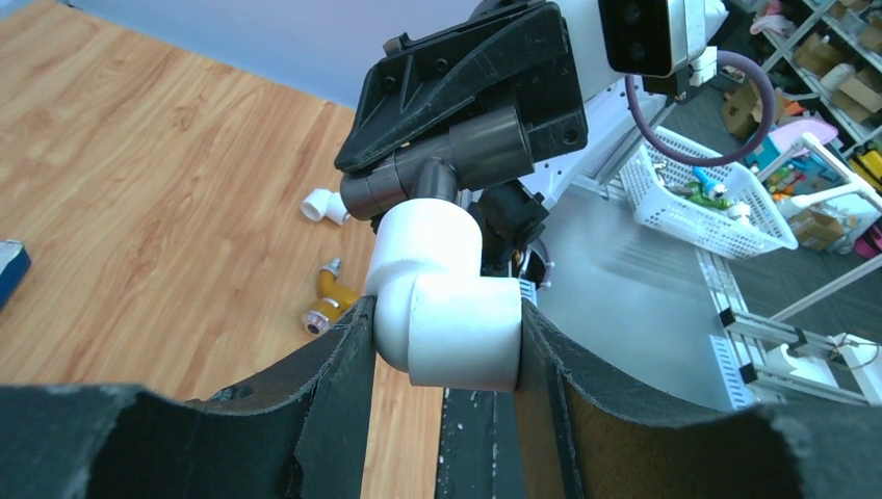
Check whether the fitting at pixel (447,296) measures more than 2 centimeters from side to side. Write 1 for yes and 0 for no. 1
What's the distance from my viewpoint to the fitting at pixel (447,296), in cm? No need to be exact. 12 centimeters.
